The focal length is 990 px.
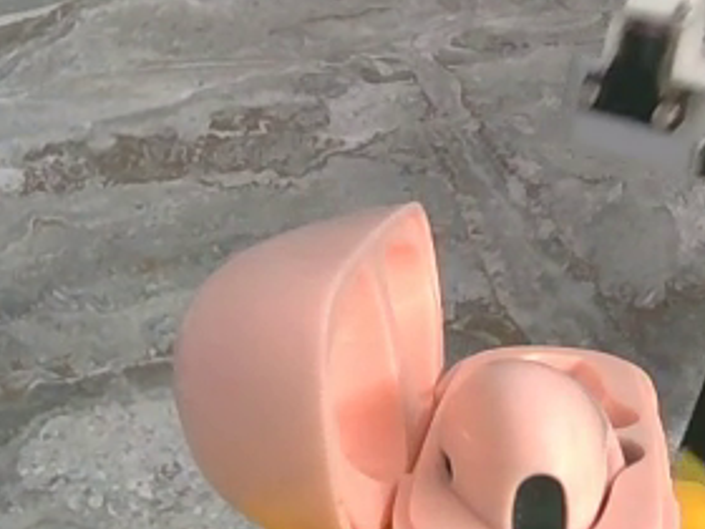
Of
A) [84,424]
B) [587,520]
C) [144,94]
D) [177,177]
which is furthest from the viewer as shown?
[144,94]

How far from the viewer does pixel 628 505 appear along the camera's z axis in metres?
0.060

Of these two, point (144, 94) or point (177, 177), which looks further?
point (144, 94)

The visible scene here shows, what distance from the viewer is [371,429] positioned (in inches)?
2.56

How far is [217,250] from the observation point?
36.2 centimetres

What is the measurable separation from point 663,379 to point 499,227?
0.087 meters

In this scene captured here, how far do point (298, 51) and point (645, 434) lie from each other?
394 mm

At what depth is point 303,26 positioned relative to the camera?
1.492 feet

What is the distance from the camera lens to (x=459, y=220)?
39.0 cm

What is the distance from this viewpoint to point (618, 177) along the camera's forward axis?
41.9 centimetres

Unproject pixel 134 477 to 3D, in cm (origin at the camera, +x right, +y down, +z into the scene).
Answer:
(-6.2, 6.1, 30.3)

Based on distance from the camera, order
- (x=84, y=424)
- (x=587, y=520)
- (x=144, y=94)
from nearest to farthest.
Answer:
(x=587, y=520) → (x=84, y=424) → (x=144, y=94)

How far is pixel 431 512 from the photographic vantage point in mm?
61

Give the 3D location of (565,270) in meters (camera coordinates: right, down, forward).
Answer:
(0.083, 0.003, 0.379)

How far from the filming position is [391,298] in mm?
68

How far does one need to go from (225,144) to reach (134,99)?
0.043 metres

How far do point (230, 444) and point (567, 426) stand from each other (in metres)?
0.021

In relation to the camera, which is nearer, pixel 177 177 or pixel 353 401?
pixel 353 401

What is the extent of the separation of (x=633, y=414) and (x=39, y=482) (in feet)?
0.852

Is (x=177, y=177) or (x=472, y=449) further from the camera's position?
(x=177, y=177)

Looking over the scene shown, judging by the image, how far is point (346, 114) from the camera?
0.420 metres

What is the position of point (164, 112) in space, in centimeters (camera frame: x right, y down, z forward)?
(-7.4, -6.1, 40.4)

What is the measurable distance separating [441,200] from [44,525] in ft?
0.607
